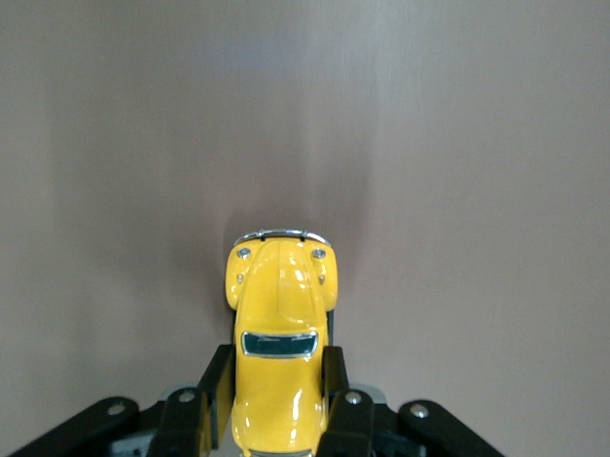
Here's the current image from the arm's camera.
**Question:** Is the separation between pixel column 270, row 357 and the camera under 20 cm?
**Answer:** yes

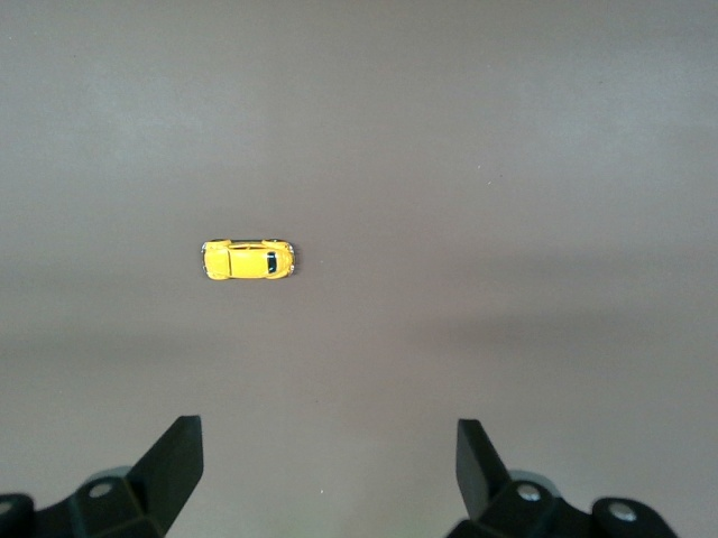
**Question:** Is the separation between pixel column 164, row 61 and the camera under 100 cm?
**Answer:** yes

